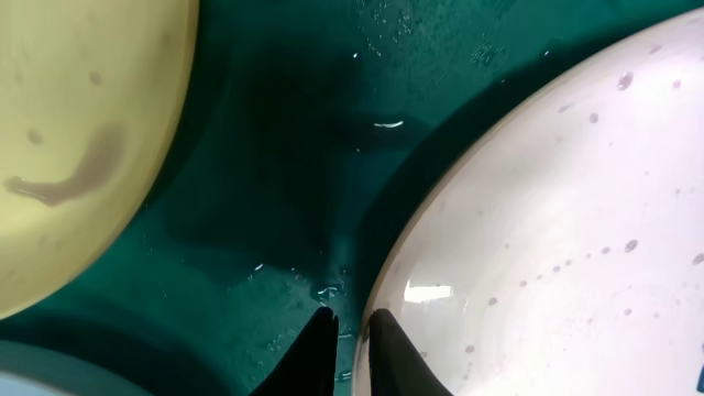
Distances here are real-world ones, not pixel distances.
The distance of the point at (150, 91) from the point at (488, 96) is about 8.2 centimetres.
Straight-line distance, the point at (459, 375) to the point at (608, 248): 6.0 centimetres.
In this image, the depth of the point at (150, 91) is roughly 8.2 centimetres.
